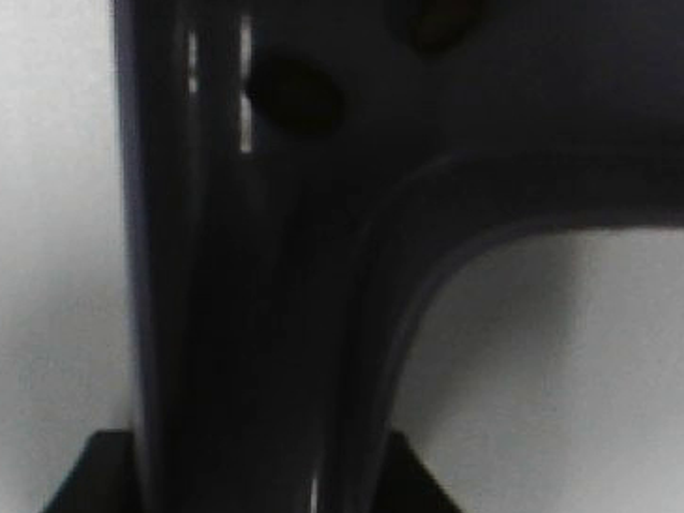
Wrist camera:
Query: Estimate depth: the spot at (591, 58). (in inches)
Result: 4.5 in
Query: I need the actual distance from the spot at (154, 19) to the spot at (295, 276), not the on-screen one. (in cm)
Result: 3.6 cm
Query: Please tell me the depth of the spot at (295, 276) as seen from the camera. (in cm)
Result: 11.8 cm
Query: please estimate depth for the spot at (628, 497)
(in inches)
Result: 5.5 in
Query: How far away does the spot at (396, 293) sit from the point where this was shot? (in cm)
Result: 12.1 cm
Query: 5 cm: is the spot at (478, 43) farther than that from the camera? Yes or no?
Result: yes
